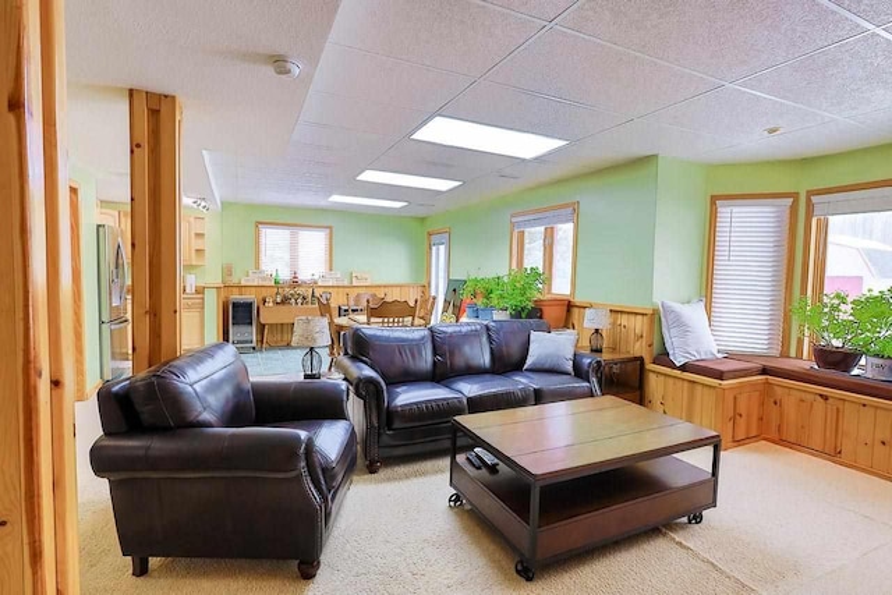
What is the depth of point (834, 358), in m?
3.21
